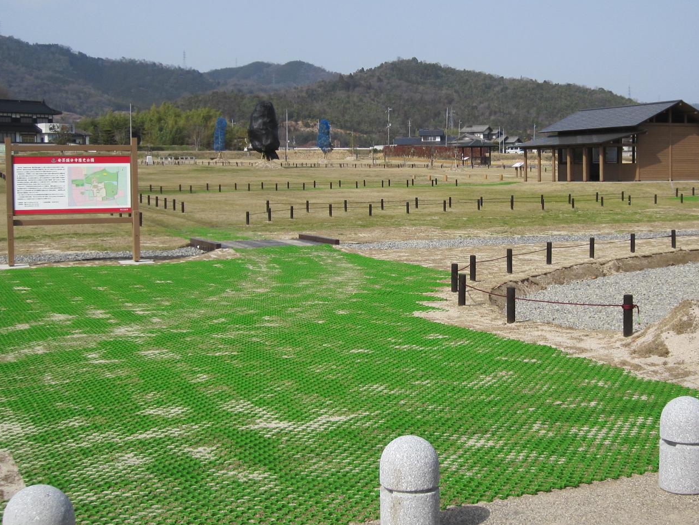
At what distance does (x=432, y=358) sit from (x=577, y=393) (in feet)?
6.84

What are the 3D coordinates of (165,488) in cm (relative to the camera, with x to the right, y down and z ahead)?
(-126, 156, 628)

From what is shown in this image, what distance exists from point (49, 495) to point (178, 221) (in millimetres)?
29438

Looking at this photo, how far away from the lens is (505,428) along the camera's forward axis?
741cm

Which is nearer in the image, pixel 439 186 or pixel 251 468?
pixel 251 468

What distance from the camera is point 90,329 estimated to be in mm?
12378

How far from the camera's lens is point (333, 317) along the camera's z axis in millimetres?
12837

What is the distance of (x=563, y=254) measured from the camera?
69.7 ft

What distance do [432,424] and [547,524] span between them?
2219 millimetres

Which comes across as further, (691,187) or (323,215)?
(691,187)

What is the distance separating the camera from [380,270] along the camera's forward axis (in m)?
18.4

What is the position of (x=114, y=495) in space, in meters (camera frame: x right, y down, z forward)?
(-1.58, 1.57, 6.18)

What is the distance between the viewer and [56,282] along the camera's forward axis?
17.3 m

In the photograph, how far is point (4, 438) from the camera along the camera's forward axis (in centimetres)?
753

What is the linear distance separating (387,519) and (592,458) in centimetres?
219

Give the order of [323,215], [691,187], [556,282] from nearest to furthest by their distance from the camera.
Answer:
[556,282]
[323,215]
[691,187]

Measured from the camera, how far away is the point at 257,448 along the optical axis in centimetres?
713

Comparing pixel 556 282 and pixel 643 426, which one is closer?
pixel 643 426

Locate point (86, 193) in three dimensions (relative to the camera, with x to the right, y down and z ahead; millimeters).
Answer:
(-5914, -1574, 20312)

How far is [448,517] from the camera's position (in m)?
5.59

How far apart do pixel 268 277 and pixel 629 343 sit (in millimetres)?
8569

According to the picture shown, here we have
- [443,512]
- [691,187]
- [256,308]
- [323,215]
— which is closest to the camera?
[443,512]

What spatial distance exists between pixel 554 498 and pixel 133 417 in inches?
155
